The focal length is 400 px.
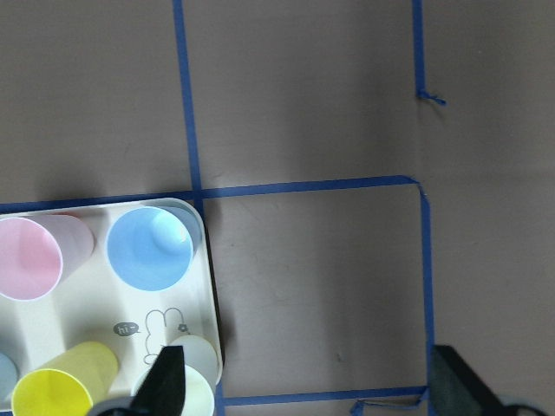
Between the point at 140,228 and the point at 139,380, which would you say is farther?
the point at 139,380

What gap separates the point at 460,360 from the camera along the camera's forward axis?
0.430 ft

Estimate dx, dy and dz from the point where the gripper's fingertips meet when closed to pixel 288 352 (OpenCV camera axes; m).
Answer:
(-0.004, 0.101, 0.279)

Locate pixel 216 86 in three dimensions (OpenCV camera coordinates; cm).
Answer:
(-6.5, -12.1, 40.1)

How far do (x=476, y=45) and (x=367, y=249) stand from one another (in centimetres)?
23.1

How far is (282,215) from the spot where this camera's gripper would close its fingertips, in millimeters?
264

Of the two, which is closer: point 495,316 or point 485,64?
point 485,64

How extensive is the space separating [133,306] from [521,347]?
0.426m

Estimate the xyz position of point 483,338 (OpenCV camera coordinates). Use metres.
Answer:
(0.221, 0.144, 0.438)

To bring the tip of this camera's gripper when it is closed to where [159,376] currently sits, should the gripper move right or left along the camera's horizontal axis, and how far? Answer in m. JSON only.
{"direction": "left", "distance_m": 0.049}

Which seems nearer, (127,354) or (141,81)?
(141,81)

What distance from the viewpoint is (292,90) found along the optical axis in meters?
0.402

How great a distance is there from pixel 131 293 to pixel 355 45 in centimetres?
34.6

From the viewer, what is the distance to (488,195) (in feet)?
1.367

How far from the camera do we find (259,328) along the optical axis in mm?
436

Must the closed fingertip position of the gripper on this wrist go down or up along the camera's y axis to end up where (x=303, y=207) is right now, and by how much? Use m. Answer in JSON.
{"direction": "up", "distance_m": 0.058}

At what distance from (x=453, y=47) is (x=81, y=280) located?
1.482 feet

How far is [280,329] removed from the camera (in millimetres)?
436

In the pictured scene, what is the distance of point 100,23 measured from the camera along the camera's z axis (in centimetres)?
39.3

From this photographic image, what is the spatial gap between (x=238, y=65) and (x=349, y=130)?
12.8 cm

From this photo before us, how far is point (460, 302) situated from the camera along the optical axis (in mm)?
432

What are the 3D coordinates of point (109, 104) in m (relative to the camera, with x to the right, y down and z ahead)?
(-0.173, -0.104, 0.403)

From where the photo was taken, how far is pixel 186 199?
417mm

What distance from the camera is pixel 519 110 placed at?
0.405 metres

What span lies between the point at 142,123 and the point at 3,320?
26.4 cm
